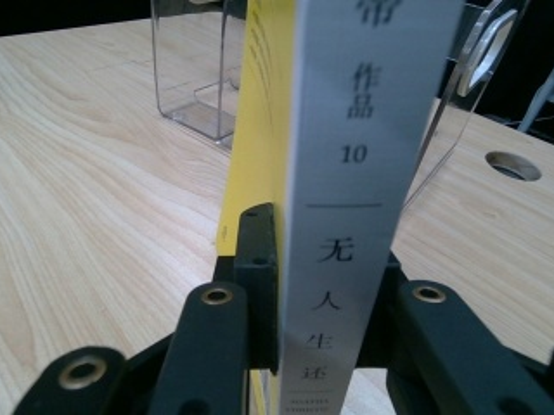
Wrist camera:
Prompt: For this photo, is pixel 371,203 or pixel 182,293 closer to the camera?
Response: pixel 371,203

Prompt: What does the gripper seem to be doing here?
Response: It seems to be gripping a book between its black fingers, perhaps to pick it up or put it down.

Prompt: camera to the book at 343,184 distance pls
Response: ~5 cm

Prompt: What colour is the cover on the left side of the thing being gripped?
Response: The cover is bright yellow.

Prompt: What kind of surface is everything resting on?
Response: A light wood-grain tabletop

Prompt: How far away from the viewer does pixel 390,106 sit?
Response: ~5 cm

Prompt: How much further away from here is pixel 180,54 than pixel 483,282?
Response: ~8 cm

